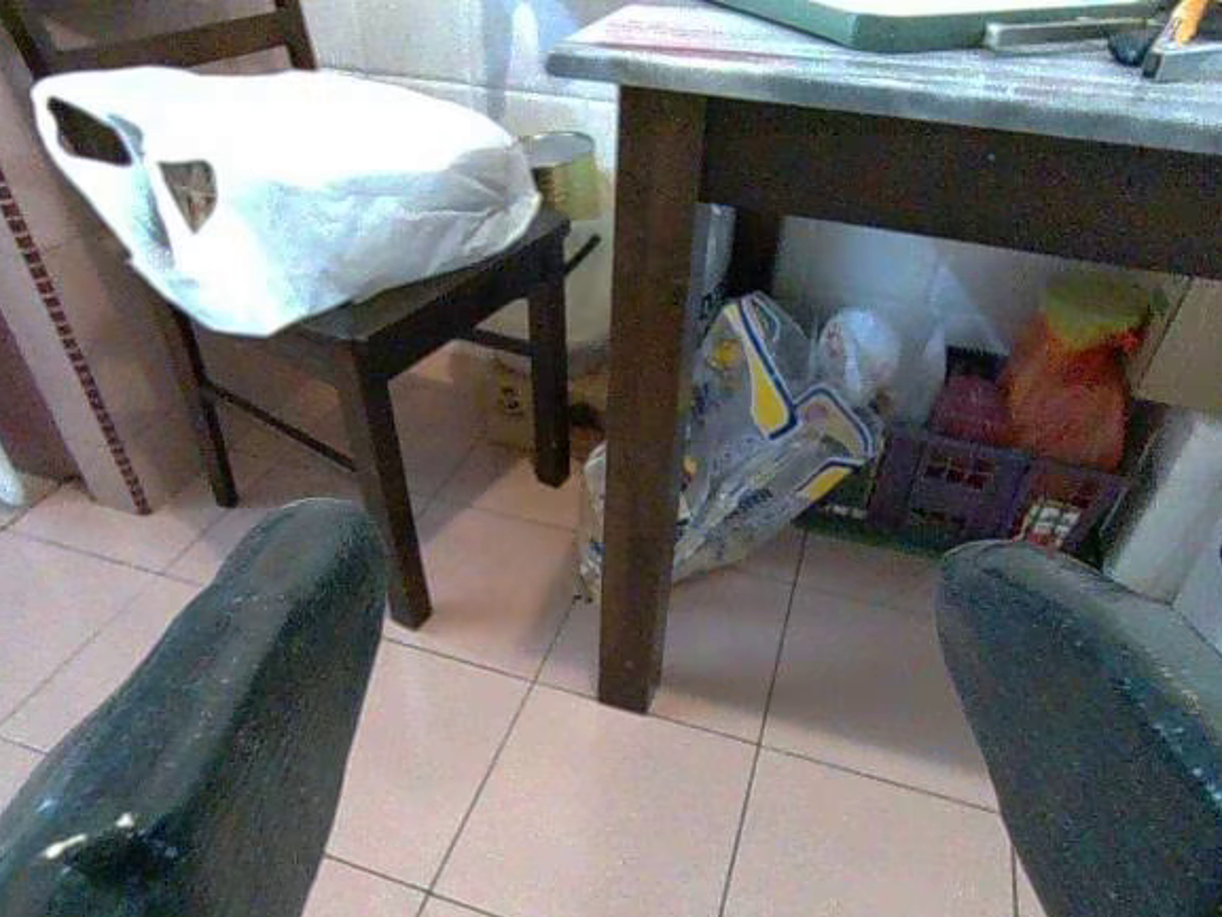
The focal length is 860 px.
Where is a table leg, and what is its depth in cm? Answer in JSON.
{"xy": [655, 301], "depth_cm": 63.3}
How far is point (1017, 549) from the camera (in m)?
0.095
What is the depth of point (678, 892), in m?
0.818
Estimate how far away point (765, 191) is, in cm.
56.7
